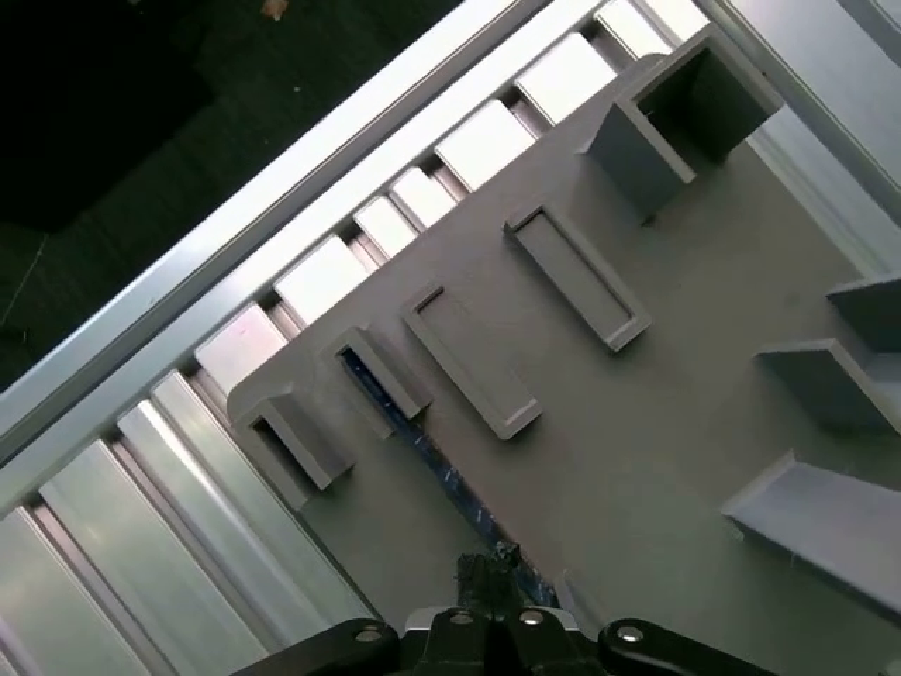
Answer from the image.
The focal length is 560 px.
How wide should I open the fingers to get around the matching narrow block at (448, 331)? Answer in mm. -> 20 mm
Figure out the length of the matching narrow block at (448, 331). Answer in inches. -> 2.2 in
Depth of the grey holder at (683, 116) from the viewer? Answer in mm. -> 192 mm
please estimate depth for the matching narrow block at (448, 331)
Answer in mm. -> 190 mm
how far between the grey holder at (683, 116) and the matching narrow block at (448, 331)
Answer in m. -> 0.111 m
